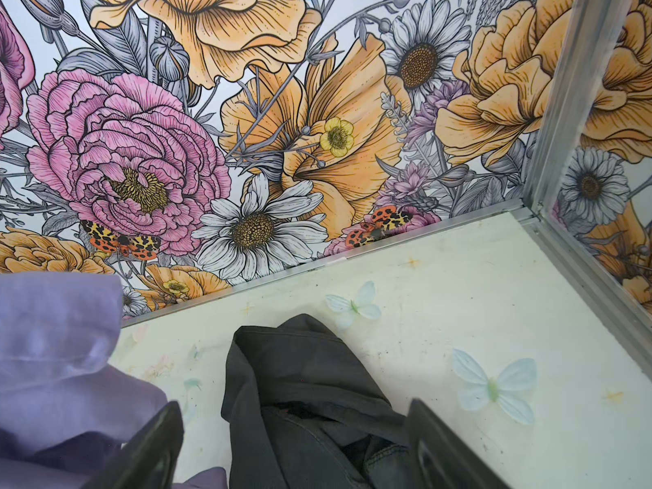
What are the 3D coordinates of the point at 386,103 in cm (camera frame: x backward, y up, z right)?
(-45.9, 20.7, 9.1)

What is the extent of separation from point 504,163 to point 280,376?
552 millimetres

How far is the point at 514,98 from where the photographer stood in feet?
1.60

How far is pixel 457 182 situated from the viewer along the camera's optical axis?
58.6 cm

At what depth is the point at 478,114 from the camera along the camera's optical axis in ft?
1.63

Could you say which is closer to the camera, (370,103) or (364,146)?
(370,103)

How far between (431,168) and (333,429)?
452 mm

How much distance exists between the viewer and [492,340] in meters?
0.45

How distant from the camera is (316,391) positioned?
38.4 cm

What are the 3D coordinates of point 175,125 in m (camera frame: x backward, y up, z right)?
(-0.428, 0.180, -0.247)

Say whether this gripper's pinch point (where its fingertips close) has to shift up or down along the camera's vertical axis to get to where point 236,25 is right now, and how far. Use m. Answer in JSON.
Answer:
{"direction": "up", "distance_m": 0.324}

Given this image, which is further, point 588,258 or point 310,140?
point 588,258

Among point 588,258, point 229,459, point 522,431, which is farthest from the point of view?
point 588,258

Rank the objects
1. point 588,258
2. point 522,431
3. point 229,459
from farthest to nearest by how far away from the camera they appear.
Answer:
point 588,258 → point 229,459 → point 522,431

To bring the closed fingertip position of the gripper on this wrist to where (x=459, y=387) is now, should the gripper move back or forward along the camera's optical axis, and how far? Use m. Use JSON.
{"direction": "forward", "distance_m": 0.331}

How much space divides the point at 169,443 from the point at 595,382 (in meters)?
0.52

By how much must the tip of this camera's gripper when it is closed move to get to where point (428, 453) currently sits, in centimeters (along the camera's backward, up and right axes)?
(1.2, 0.0, 4.1)

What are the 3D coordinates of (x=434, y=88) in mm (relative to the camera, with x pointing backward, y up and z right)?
(-456, 222, 161)

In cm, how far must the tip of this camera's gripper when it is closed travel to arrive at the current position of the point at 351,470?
31.4

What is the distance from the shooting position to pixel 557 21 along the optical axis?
42.6 cm

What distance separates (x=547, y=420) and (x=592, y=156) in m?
0.38

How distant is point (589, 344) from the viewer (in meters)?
0.42

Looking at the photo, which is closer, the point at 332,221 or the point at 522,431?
the point at 522,431

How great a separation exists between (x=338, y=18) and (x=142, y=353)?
761 mm

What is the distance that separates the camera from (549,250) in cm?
53.3

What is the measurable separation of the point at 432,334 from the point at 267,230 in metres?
0.37

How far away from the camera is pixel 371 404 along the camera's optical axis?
36.0 centimetres
